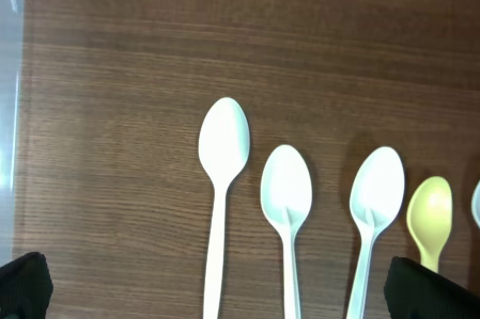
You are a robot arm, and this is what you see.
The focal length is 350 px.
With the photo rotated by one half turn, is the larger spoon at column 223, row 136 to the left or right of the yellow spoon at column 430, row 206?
right
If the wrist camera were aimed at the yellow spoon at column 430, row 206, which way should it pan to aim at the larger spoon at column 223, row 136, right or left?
left
